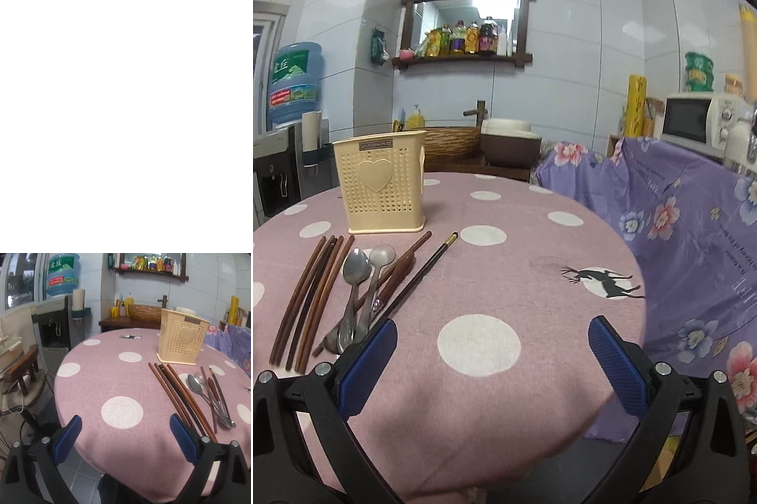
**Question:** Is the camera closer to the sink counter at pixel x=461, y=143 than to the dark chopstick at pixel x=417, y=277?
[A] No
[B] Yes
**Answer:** [A]

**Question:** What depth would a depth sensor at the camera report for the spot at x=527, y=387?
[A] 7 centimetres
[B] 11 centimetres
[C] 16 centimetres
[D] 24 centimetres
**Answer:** [C]

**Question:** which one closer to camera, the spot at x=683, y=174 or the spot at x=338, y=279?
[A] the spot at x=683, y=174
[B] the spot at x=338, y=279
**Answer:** [B]

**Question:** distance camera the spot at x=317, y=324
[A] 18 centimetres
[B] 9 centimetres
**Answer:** [A]

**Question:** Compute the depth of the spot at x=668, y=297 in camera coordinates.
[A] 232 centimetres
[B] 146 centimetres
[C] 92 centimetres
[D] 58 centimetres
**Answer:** [D]

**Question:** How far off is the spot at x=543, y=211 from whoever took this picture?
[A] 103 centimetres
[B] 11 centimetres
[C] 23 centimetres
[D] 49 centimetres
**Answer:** [D]

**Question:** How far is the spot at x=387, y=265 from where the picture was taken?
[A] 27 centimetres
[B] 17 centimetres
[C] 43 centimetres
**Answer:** [A]

